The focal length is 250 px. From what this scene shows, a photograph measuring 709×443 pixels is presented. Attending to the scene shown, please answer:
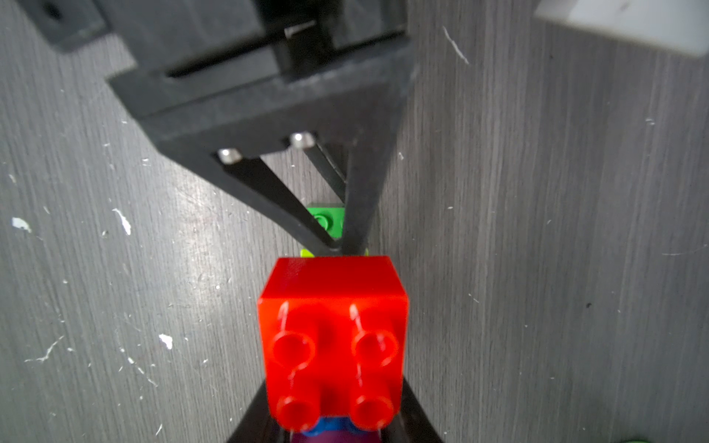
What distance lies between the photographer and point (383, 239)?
153 mm

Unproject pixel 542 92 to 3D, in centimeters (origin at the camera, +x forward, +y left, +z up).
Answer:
(14.2, -11.4, 7.0)

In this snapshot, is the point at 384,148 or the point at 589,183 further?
the point at 589,183

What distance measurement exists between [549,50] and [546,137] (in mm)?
44

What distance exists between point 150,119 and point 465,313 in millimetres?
181

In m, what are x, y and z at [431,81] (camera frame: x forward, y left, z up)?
(0.140, -0.049, 0.074)

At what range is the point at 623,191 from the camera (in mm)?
152

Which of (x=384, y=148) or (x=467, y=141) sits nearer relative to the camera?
(x=384, y=148)

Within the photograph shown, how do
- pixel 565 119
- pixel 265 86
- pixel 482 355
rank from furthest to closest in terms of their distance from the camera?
pixel 482 355
pixel 565 119
pixel 265 86

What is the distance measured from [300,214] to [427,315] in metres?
0.12

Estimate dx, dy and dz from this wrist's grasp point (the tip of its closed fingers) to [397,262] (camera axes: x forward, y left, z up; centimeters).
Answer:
(6.1, -3.3, 2.8)

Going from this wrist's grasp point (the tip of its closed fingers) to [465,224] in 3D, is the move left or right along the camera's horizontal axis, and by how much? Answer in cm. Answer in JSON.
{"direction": "right", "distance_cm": 7.4}

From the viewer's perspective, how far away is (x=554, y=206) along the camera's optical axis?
0.501 ft

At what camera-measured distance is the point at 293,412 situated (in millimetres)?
57

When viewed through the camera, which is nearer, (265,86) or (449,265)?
(265,86)

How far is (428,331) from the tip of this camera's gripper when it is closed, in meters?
0.09

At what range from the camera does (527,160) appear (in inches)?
5.82

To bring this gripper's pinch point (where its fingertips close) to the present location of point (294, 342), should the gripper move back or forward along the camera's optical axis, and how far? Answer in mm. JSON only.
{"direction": "back", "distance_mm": 40}

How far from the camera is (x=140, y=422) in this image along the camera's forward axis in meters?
0.17

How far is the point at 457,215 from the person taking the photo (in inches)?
5.99

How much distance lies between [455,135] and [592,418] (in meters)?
0.21

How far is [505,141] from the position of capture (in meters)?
0.15

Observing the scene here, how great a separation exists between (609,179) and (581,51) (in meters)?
0.07

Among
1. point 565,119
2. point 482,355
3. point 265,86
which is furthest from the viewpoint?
point 482,355

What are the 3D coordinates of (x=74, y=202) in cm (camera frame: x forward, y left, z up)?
(14.7, 16.0, 1.2)

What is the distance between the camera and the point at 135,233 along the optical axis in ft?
0.49

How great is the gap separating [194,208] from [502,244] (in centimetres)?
19.0
